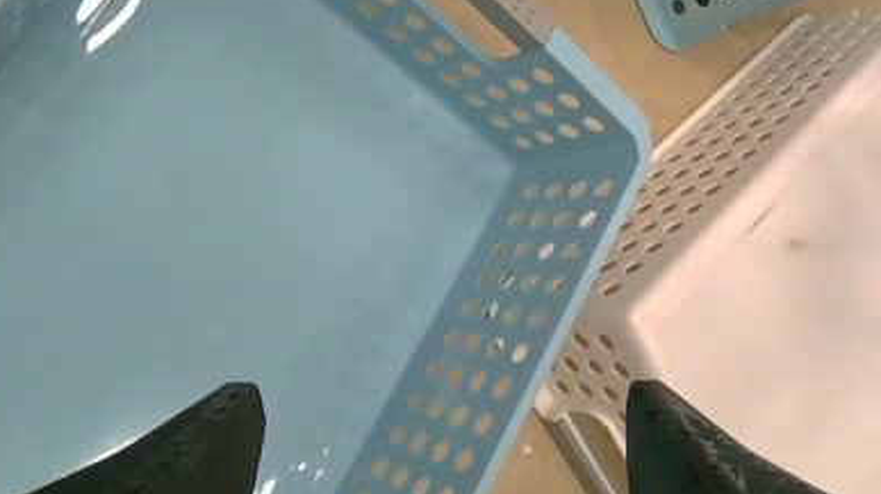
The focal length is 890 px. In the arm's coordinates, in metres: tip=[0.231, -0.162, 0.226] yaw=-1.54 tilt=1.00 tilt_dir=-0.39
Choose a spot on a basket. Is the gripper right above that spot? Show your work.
Basket: at (142, 269)
Going straight down, the gripper lands at: (153, 339)
Offset right in the picture ≈ -0.004 m
Offset up in the picture ≈ 0.025 m
Picture right, in the arm's axes = (cos(yaw), sin(yaw)) = (cos(-1.54), sin(-1.54)) = (0.031, -1.000)
Picture up, in the arm's axes = (-sin(yaw), cos(yaw)) = (1.000, 0.031)
Move = offset right × picture right + offset up × picture up = -0.004 × (0.031, -1.000) + 0.025 × (1.000, 0.031) = (0.025, 0.005) m
New position = tip + move = (0.231, -0.162) + (0.025, 0.005) = (0.256, -0.157) m
Distance to move = √(0.025² + 0.005²) = 0.025 m
Lined up (within 0.02 m)? 0.025 ≥ 0.02, so no
